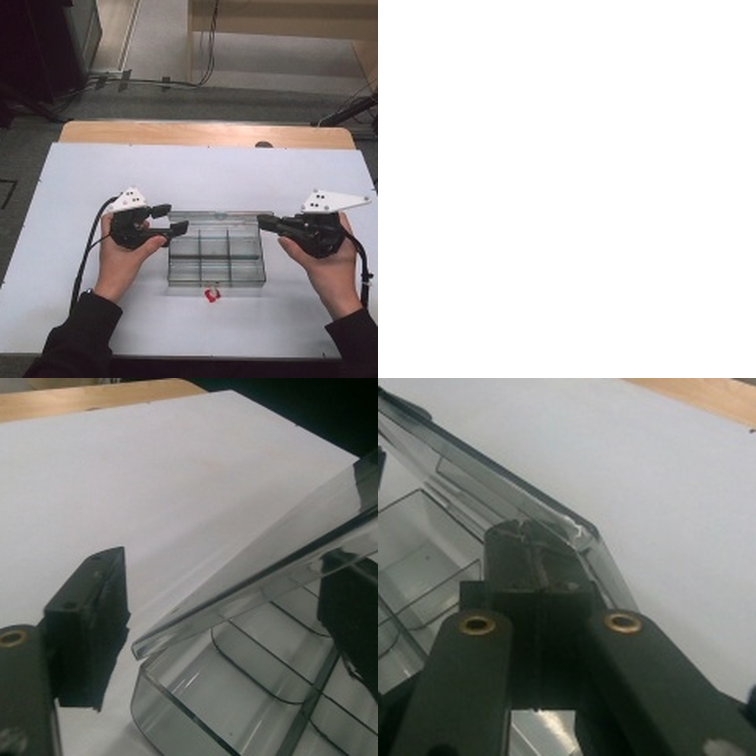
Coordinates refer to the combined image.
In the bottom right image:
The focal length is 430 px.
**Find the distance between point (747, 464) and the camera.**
35.3 centimetres

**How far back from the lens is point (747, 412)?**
43.9 centimetres

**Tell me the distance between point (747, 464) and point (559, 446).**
14.4 centimetres

